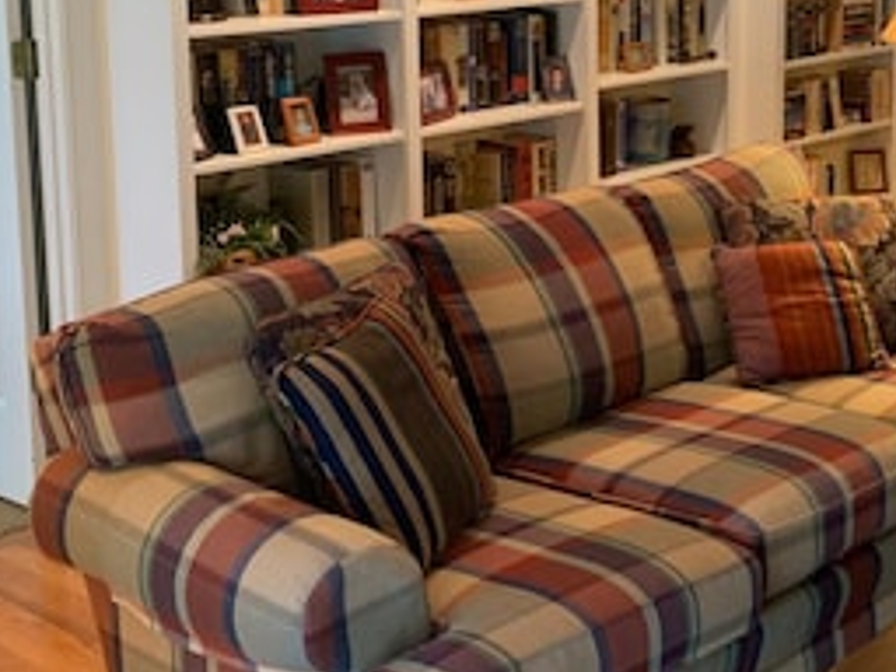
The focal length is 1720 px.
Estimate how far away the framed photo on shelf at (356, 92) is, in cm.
412.9
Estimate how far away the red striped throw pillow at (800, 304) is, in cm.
341.6
